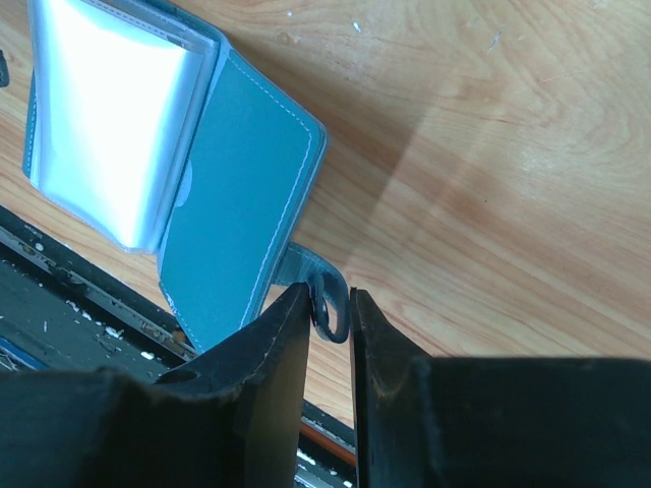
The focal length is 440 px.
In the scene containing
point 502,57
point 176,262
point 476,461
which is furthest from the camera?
point 176,262

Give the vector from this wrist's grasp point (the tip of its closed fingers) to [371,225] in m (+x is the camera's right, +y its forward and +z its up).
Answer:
(0.017, 0.022, 0.025)

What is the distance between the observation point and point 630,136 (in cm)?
13.2

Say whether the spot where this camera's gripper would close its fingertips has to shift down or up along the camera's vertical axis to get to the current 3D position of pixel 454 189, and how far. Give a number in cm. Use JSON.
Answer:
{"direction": "up", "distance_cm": 3.7}

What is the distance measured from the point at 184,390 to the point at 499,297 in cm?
13.2

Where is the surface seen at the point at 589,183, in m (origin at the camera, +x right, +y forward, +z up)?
(0.088, 0.140, 0.020)

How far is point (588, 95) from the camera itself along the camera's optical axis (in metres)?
0.131

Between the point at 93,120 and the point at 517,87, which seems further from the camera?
the point at 93,120

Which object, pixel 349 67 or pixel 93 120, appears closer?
pixel 349 67

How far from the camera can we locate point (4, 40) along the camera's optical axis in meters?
0.198

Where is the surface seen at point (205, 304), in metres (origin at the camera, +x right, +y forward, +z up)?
(-0.044, 0.164, -0.022)

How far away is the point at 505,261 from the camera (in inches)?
6.27

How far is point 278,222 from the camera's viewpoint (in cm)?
13.3

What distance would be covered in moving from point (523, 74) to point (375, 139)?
0.174 ft

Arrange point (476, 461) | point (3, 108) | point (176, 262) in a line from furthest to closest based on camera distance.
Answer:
point (3, 108) > point (176, 262) > point (476, 461)

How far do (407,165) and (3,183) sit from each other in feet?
0.689

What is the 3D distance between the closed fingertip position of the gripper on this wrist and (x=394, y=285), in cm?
4.0

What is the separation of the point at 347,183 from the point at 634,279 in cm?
10.8

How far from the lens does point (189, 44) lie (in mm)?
155

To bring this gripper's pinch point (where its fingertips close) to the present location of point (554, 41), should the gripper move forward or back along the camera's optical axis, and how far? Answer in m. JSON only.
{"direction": "back", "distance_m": 0.020}

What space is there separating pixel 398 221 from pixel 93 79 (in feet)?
0.415

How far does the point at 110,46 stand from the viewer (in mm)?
158

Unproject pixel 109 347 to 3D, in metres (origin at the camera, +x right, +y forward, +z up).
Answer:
(-0.123, 0.254, -0.059)

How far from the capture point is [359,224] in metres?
0.173

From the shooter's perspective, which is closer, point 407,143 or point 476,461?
point 476,461

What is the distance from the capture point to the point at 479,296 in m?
0.168

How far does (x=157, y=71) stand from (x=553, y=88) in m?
0.135
